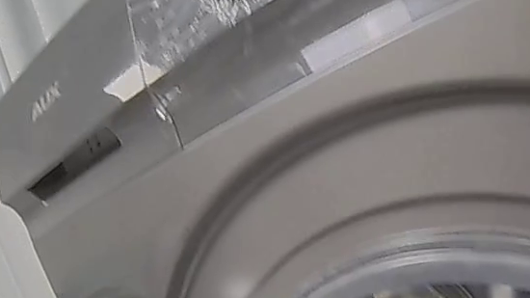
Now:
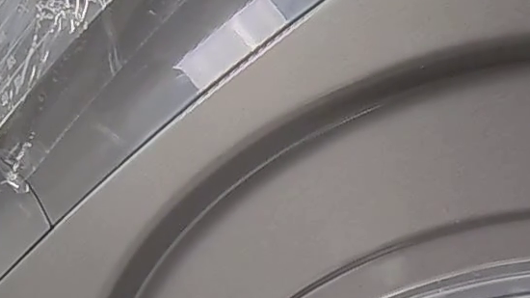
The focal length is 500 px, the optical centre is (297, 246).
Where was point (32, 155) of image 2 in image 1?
[178, 97]
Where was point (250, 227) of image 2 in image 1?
[317, 171]
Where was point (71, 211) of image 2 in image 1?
[198, 139]
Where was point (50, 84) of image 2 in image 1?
[201, 52]
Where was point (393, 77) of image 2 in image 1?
[422, 91]
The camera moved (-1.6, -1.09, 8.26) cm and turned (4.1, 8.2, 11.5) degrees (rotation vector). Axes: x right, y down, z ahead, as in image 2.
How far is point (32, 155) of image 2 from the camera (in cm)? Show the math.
In image 1: (178, 97)
Lens distortion: too large to triangulate
Estimated depth ≈ 17.4 cm
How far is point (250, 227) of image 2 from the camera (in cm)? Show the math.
In image 1: (317, 171)
Lens distortion: small
With the camera's turn undone = (317, 171) rotated by (-4.1, -8.2, -11.5) degrees = (234, 211)
Shift in x = 234 - 250 = -16 px
Pixels from centre = 234 - 297 = -63 px
Depth = (focal length × move right - pixels from centre × move ahead) / shift = (500 × (-1.6) - (-63) × 8.26) / (-16) = (-800 - (-520.38)) / (-16) = -279.62 / (-16) = 17.5 cm
